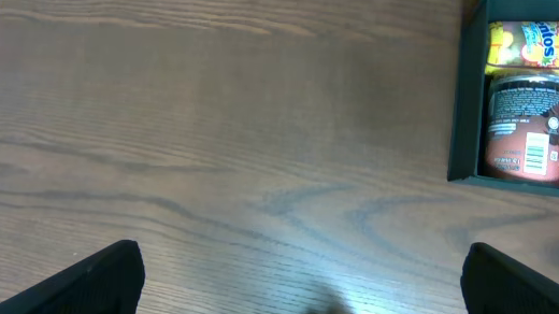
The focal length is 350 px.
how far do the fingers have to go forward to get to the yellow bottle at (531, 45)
27.4 centimetres
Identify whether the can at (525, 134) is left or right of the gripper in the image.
Right
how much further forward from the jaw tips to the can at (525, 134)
21.5 centimetres
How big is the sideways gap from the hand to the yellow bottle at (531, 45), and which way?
22.8 centimetres to the right
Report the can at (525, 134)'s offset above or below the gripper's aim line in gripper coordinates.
6.6 centimetres down
